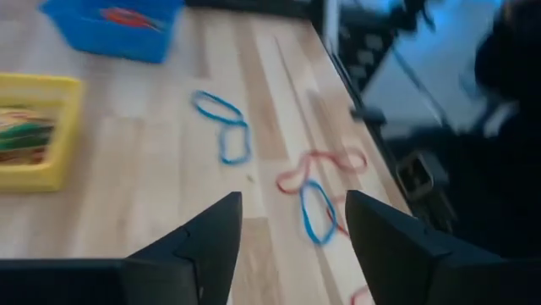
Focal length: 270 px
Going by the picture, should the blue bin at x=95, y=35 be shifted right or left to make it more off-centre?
left
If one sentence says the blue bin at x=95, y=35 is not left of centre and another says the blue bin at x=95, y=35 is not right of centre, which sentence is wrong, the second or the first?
the first
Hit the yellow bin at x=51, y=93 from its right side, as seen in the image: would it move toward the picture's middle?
no
